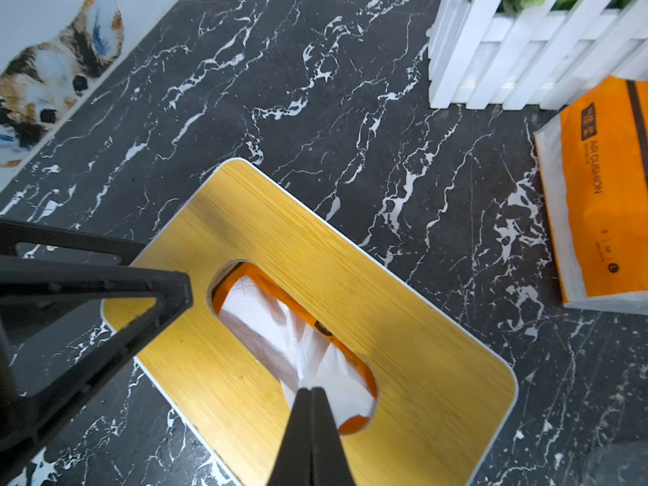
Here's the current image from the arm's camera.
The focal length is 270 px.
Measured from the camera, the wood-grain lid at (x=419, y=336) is 14.6cm away.
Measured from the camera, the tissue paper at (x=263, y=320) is 15.8cm away.
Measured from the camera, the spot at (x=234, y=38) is 35.1cm away.
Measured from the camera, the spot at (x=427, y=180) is 27.9cm away.
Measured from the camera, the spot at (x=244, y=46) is 34.6cm away.
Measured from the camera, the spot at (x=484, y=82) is 26.7cm away.
